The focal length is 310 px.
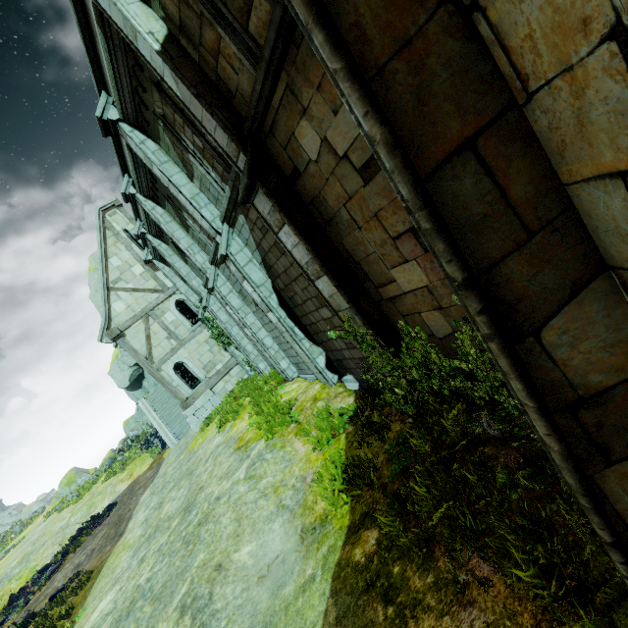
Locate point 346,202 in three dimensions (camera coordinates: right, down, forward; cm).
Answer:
(52, -175, 492)

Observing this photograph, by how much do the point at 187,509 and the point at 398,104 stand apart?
10666 millimetres

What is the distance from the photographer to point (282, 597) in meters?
4.64

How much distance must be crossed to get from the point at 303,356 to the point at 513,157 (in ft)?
27.0

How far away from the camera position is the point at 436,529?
150 inches

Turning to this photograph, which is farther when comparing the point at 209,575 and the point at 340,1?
the point at 209,575

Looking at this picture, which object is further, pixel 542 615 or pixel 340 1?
pixel 542 615

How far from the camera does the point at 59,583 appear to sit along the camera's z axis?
14.2 metres

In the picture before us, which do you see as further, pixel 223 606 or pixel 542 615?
pixel 223 606

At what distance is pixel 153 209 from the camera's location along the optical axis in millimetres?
11656

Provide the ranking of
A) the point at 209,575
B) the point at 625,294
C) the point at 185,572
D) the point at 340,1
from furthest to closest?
the point at 185,572 → the point at 209,575 → the point at 625,294 → the point at 340,1

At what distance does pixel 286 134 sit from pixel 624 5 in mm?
4769

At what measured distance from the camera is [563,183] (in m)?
1.52

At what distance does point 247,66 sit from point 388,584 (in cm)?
718

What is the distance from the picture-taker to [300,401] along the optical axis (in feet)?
31.1

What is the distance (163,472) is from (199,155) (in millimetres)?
16418

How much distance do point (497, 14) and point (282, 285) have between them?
7.54m

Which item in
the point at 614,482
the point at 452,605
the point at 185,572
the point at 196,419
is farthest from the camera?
the point at 196,419

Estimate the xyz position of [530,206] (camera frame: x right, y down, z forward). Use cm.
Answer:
(109, -54, 158)

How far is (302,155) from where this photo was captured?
16.4 ft

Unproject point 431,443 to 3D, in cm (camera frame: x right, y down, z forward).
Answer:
(180, 198, 482)

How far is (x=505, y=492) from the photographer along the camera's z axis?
354cm

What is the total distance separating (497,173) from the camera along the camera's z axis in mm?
1552
